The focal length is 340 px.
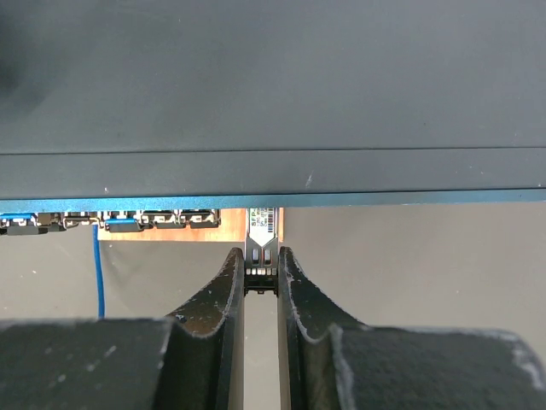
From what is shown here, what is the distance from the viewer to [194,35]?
120 mm

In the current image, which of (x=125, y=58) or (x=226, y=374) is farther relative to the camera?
(x=125, y=58)

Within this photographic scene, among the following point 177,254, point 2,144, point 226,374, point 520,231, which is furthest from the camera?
point 520,231

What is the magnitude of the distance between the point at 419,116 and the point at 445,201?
0.033 meters

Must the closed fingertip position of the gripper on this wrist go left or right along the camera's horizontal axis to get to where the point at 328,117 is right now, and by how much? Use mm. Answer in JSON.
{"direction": "right", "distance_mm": 24}

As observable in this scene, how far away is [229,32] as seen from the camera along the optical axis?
0.121 metres

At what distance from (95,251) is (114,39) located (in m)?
0.342

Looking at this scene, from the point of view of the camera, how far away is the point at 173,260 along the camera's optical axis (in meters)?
0.412

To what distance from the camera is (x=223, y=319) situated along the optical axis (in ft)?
0.245

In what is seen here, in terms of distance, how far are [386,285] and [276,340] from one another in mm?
157

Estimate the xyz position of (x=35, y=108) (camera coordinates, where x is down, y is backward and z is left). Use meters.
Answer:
(-0.035, -0.117, 0.084)

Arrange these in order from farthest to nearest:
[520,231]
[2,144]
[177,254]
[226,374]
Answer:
[520,231] → [177,254] → [2,144] → [226,374]

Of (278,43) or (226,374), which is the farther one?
(278,43)

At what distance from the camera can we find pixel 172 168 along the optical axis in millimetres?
119

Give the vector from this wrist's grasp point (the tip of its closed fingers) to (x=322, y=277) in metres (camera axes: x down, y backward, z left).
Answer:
(0.068, -0.278, -0.068)

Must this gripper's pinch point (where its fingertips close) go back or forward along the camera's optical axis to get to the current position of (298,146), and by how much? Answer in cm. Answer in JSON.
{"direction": "back", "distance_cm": 2.7}

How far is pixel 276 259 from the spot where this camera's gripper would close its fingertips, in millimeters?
19

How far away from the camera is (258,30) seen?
12.2cm

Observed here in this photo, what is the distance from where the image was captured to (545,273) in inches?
17.97

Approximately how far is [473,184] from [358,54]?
0.066 metres

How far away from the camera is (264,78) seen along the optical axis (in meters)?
0.122

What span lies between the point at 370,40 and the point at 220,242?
1.078ft

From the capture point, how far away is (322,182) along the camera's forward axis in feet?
0.401

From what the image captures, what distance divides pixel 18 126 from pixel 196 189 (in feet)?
0.217

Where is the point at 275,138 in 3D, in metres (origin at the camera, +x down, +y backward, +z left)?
(-0.025, -0.122, -0.001)

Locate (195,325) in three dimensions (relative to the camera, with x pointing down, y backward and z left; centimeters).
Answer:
(2.4, -6.9, 1.6)
